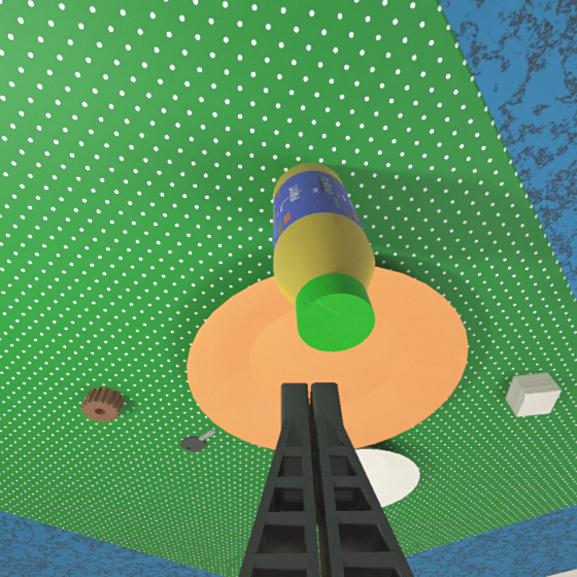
### Which is nearer in depth, the key located at 196,442 or the block located at 533,394?
A. the key B. the block
B. the block

### what depth is the plate located at 366,374 at
A. 33.6 cm B. 23.0 cm C. 49.0 cm
A. 33.6 cm

### Is the distance from the camera to the gear located at 102,404 smaller than the distance from the camera to the bottle located at 323,259?
A. No B. Yes
A. No

### please estimate depth for point 396,56
A. 18.9 cm B. 10.2 cm
A. 18.9 cm

### Judging from the image, how far is the plate located at 366,374 from the block located at 533,394?
A. 22.9 cm B. 49.0 cm C. 33.5 cm D. 15.7 cm
D. 15.7 cm

### camera to point 501,366 distance pls
A. 34.3 cm B. 18.4 cm C. 63.7 cm D. 9.9 cm
A. 34.3 cm

### is point 367,133 behind point 380,366 depth-wise
A. No B. Yes
A. No

### I'd like the distance from the camera to point 51,197.
A. 22.7 cm B. 5.2 cm C. 10.8 cm D. 2.5 cm
A. 22.7 cm

